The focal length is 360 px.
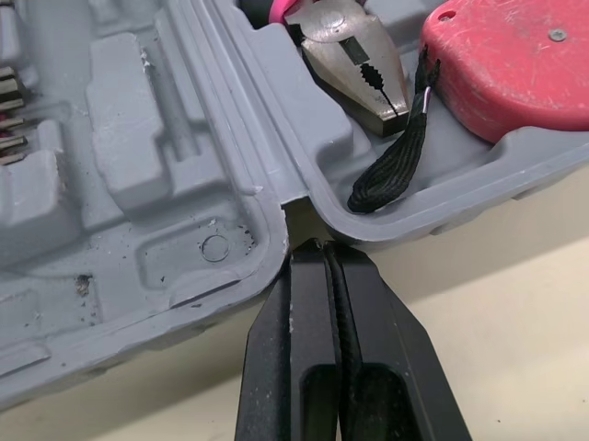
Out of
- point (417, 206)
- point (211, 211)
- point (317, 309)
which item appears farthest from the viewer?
point (211, 211)

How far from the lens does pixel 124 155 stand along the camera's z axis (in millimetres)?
104

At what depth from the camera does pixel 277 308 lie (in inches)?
2.83

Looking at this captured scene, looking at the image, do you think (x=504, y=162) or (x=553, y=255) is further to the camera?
(x=553, y=255)

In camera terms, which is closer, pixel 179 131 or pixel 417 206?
pixel 417 206

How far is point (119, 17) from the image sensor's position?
0.473 feet

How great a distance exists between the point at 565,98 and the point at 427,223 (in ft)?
0.171

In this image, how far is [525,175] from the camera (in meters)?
0.087

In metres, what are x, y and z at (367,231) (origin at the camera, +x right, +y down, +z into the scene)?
(0.017, 0.002, 0.084)

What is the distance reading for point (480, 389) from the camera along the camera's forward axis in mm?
98

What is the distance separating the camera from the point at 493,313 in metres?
0.107

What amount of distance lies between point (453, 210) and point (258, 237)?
0.047 metres

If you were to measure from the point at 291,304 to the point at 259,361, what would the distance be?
0.040ft

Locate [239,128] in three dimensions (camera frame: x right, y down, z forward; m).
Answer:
(-0.016, -0.026, 0.101)

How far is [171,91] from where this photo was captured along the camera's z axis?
12.3 cm

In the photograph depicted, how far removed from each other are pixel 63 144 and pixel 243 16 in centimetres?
7.4

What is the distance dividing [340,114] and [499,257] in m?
0.068

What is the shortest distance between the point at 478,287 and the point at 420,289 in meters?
0.018

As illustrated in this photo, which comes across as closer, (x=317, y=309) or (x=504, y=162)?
(x=317, y=309)

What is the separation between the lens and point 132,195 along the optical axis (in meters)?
0.101

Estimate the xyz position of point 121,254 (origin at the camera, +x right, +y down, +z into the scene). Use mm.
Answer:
(-51, 10, 106)

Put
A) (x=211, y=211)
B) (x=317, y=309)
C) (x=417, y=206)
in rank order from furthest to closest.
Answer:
(x=211, y=211)
(x=417, y=206)
(x=317, y=309)

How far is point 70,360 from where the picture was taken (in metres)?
0.076
